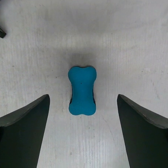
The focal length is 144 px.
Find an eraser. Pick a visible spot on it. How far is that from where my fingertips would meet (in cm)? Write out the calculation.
Where the fingertips would meet: at (82, 98), depth ≈ 14.9 cm
Eraser: at (82, 90), depth ≈ 19.8 cm
Ahead = object depth - fingertip depth = 19.8 - 14.9 = 4.9 cm
Right of the fingertips ≈ 0.0 cm
Down from the fingertips ≈ -0.6 cm
Straight-line distance = √(ahead² + right² + down²) = √(4.9² + 0.0² + (-0.6)²) = 4.9 cm
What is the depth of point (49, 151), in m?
0.248
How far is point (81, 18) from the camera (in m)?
0.194
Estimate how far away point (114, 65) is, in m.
0.208
